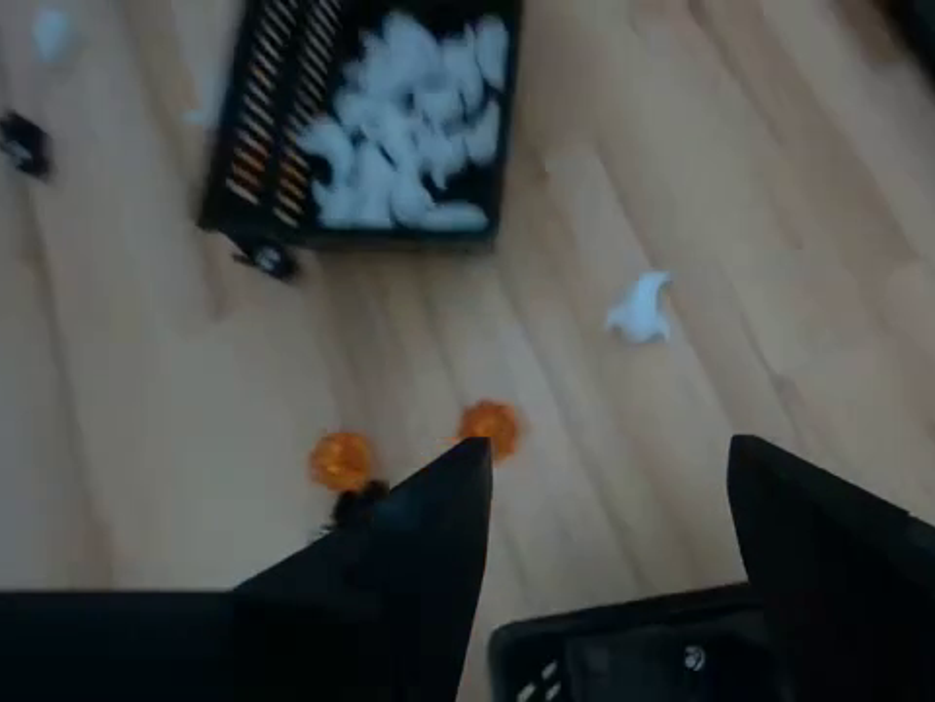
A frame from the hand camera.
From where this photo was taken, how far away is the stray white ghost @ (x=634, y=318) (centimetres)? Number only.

25.0

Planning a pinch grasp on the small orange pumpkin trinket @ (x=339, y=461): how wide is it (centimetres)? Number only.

2.5

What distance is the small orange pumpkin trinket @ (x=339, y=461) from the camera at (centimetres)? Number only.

25.0

